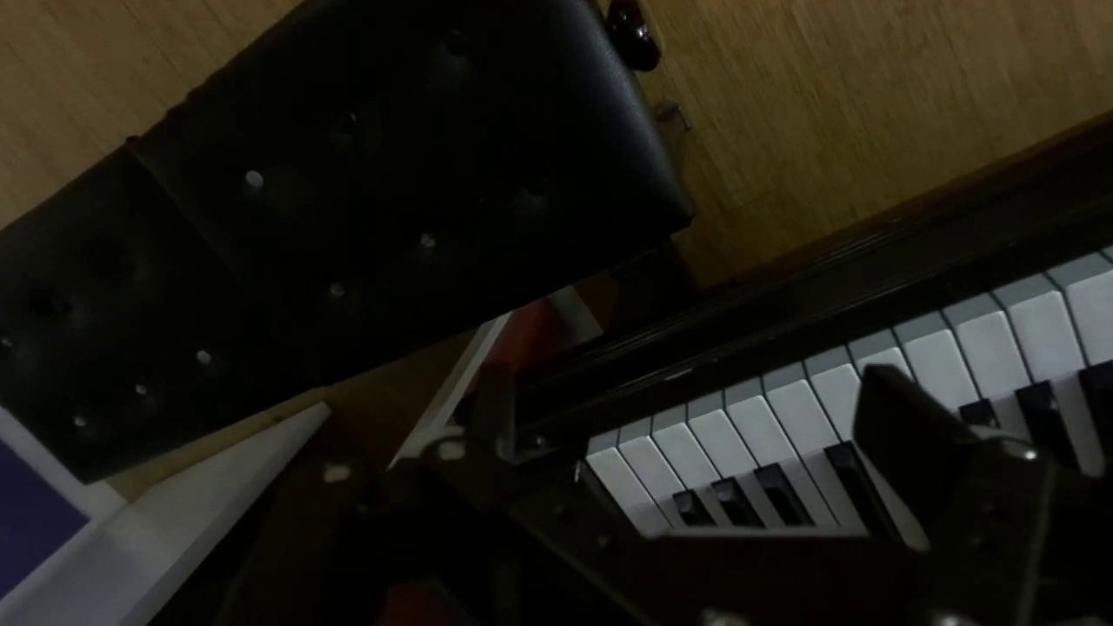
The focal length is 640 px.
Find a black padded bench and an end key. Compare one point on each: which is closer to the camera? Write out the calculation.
Black padded bench: pixel (364, 173), depth ≈ 63.5 cm
End key: pixel (616, 474), depth ≈ 39.3 cm
Comparison: 39.3 < 63.5
Answer: end key
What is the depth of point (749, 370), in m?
0.362
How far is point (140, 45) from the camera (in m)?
1.128
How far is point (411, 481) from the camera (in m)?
0.114
